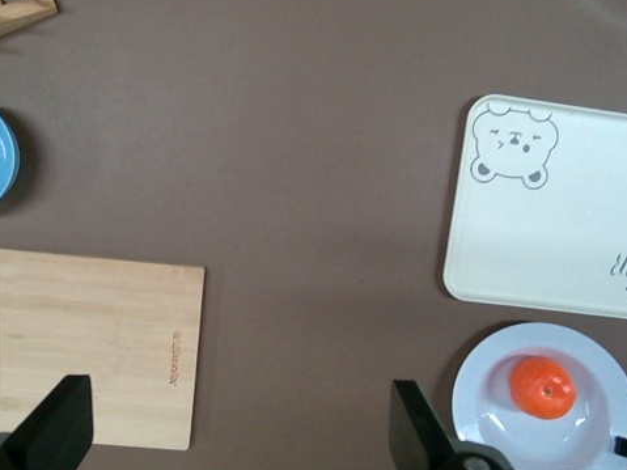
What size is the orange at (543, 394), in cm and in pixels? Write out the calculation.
Real span ≈ 7.7 cm
Edge pixels: (543, 356), (543, 418)
Span in pixels = 418 − 356 = 62 px
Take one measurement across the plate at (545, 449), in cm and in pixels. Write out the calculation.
Real span ≈ 23.3 cm
Edge pixels: (470, 354), (612, 445)
Span in pixels = √((612 − 470)² + (445 − 354)²) = 169 px
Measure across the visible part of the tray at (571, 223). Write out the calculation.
Real span ≈ 26.6 cm
Edge pixels: (564, 310), (586, 108)
Span in pixels = √((586 − 564)² + (310 − 108)²) = 203 px
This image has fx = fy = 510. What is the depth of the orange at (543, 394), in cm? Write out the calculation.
Depth = focal length × real span / span in pixels = 510 × 7.7 / 62 = 63.3 cm
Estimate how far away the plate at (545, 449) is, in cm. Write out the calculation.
Depth = focal length × real span / span in pixels = 510 × 23.3 / 169 = 70.3 cm
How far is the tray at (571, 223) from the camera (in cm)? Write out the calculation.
Depth = focal length × real span / span in pixels = 510 × 26.6 / 203 = 66.8 cm
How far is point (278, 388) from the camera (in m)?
0.660
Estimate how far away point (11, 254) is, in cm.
62.0
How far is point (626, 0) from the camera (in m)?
0.646
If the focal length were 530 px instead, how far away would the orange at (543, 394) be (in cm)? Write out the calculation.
Depth = focal length × real span / span in pixels = 530 × 7.7 / 62 = 65.8 cm
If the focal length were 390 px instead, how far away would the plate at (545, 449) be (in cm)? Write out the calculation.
Depth = focal length × real span / span in pixels = 390 × 23.3 / 169 = 53.8 cm
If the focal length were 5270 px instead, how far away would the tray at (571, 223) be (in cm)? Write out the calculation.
Depth = focal length × real span / span in pixels = 5270 × 26.6 / 203 = 690.6 cm
